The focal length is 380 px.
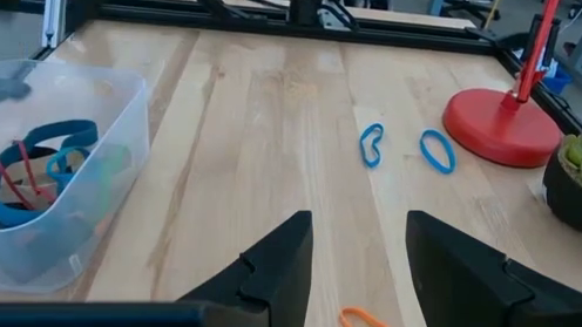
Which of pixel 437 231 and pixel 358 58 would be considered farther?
pixel 358 58

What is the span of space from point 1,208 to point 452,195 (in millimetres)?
393

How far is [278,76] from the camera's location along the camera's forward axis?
21.70 inches

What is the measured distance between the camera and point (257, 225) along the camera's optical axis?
0.346 meters

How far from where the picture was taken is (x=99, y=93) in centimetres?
41.0

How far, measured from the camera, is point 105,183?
1.041ft

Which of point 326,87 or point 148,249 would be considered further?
point 326,87

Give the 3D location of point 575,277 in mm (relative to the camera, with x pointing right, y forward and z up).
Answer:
(261, 325, -104)

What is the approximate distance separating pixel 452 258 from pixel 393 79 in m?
0.539

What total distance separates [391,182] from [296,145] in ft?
0.376

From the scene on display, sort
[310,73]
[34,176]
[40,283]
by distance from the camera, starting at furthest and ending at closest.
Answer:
1. [310,73]
2. [34,176]
3. [40,283]

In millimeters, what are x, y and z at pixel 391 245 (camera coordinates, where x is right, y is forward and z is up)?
(92, 339, -75)

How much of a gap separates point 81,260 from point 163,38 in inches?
16.28

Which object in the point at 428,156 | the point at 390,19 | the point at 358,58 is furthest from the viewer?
the point at 390,19

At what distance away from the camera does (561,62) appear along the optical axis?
2.615 m

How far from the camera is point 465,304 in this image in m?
0.069

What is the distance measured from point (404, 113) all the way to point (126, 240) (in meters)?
0.367

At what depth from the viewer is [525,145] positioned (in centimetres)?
42.7

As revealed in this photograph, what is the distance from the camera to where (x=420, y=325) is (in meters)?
0.284

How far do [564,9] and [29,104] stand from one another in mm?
4333

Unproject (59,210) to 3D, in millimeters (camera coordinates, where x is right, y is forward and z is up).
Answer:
(-155, 266, -31)

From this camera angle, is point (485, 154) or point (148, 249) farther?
point (485, 154)

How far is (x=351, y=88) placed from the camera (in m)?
0.543
